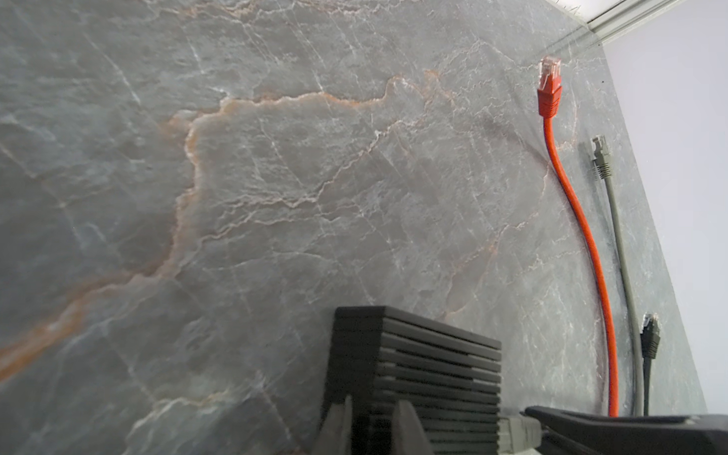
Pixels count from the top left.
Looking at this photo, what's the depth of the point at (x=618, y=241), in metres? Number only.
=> 0.352
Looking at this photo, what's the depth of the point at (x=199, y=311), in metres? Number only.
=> 0.096
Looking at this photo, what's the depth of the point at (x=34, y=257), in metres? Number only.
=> 0.077
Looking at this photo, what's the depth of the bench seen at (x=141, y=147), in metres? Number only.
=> 0.096
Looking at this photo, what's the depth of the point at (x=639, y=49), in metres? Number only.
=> 0.533
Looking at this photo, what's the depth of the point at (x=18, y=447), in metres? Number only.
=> 0.070
